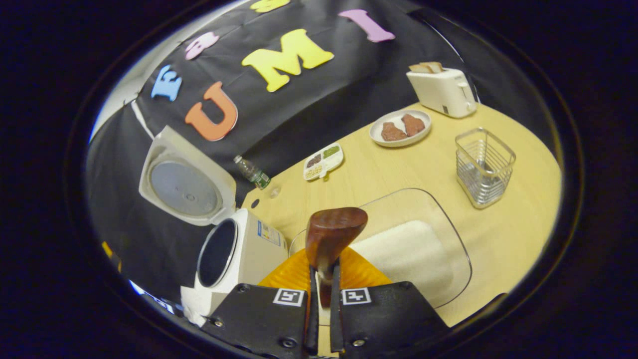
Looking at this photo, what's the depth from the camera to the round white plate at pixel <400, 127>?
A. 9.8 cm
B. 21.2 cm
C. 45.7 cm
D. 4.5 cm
C.
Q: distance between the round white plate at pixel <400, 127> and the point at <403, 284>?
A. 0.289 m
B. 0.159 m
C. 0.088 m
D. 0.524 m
D.
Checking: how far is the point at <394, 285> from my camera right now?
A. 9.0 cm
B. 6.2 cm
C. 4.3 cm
B.
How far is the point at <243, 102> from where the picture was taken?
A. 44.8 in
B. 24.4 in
B.
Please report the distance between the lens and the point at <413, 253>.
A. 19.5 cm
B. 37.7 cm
A.
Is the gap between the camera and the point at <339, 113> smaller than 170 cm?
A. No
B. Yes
B.
